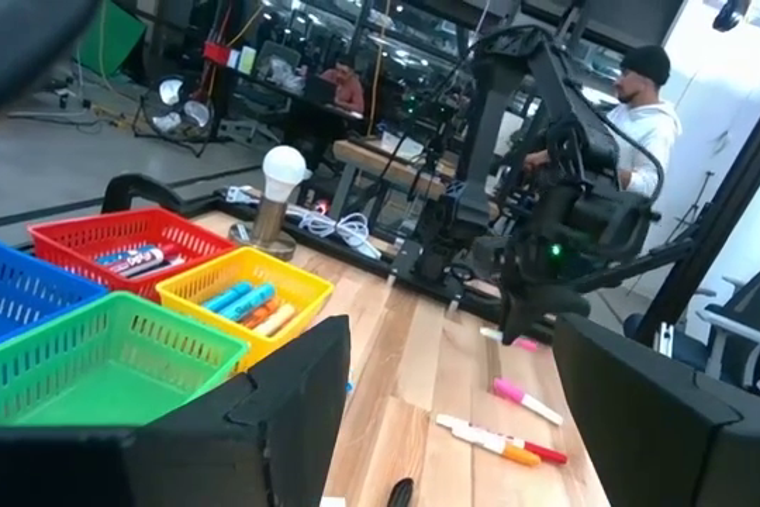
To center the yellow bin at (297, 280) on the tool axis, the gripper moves 14.2 cm left and 14.1 cm down.
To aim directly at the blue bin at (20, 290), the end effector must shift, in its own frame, down.
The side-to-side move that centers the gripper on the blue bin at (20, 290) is 31.5 cm left.
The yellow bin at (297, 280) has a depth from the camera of 50.6 cm.
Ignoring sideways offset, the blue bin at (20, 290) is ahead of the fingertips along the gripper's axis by 21.9 cm.
